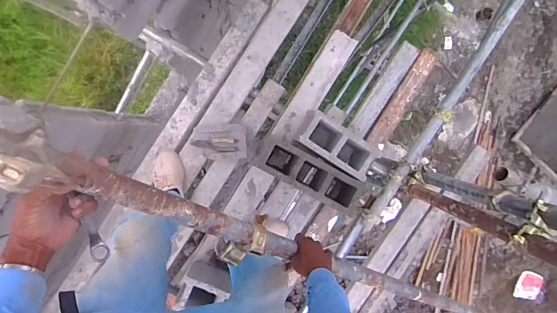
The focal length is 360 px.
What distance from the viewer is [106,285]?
0.69 meters

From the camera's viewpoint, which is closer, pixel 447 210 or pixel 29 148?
pixel 29 148

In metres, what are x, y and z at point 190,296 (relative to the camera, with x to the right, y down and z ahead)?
(-0.313, 0.495, 1.272)

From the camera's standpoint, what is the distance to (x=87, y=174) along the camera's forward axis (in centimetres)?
55.2

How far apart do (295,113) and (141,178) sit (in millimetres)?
672

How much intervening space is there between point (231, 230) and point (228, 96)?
0.81 m

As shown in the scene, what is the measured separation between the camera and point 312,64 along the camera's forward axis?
1.48 metres

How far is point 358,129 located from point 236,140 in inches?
19.73

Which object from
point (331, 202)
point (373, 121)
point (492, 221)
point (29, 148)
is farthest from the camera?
point (373, 121)

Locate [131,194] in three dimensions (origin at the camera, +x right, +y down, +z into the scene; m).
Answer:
(-0.244, 0.063, 0.596)

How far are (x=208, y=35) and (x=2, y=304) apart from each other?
2016mm

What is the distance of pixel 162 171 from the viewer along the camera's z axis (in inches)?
54.36

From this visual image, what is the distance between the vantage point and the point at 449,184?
124.3 centimetres

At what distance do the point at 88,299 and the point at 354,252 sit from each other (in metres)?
1.16

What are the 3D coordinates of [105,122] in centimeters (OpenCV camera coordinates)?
(-72.9, -14.1, 150.8)

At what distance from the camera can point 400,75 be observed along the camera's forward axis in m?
1.53

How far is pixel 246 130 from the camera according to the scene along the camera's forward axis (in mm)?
1417

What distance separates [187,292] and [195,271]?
0.522 feet

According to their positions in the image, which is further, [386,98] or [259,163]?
[386,98]

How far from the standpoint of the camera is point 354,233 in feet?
5.14

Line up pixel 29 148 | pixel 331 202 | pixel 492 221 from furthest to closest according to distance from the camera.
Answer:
pixel 331 202, pixel 492 221, pixel 29 148

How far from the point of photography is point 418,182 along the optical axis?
4.824 feet

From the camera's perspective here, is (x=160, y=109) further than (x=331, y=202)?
Yes
